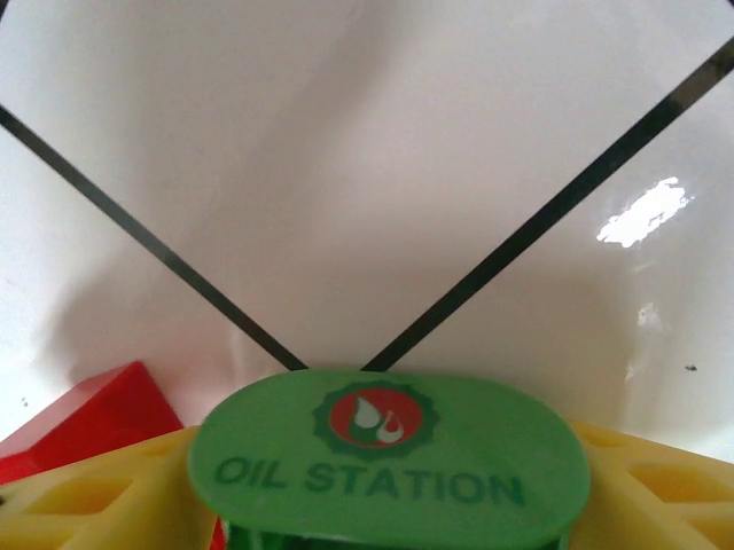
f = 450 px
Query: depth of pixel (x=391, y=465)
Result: 0.066 m
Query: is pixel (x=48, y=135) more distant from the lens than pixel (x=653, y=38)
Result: yes
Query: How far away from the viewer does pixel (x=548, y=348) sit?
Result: 0.089 m
